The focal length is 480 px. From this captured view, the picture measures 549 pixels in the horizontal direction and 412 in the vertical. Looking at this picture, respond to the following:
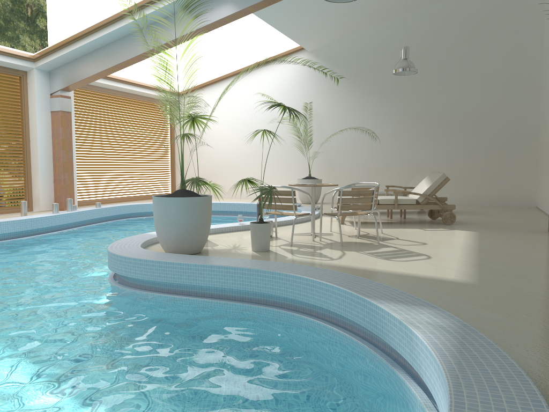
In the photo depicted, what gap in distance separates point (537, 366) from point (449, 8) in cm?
1136

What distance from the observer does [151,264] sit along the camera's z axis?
457 centimetres

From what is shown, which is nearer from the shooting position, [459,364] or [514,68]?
[459,364]

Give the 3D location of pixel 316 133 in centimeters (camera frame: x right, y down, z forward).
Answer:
(118, -202, 1329)

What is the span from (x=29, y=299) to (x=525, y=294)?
4.26 m

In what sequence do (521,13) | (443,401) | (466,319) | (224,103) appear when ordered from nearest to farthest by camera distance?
1. (443,401)
2. (466,319)
3. (521,13)
4. (224,103)

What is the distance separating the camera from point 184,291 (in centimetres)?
457

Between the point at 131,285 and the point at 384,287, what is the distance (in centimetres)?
269

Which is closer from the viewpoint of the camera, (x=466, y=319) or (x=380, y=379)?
(x=380, y=379)

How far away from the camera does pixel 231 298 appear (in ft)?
14.4

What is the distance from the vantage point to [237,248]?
5680 millimetres

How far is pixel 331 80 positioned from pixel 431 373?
37.9 feet

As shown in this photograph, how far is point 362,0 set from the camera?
1050 centimetres

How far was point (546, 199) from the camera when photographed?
9.76 metres

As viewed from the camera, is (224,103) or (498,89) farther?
(224,103)

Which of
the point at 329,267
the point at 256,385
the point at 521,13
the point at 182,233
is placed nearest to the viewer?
the point at 256,385

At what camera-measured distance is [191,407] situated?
2.43 meters

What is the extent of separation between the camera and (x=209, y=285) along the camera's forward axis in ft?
14.3

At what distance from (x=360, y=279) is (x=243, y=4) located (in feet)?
21.1

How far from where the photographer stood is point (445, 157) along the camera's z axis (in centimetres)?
1199

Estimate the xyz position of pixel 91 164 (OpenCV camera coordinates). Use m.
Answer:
(-4.72, -1.06, 12.29)

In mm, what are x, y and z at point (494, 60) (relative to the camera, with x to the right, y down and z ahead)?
(5263, -3490, 11398)

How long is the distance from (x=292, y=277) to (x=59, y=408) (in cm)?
201
